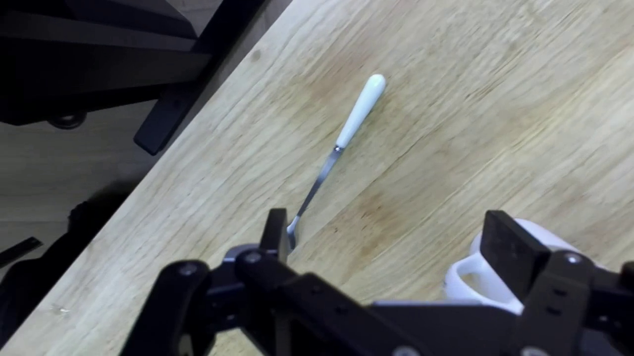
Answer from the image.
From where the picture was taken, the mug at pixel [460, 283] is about 8.6 inches away.
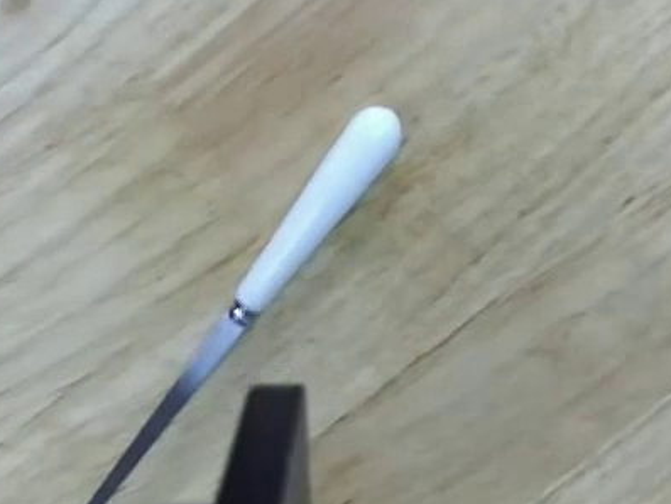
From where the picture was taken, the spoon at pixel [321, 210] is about 12.3 inches away.
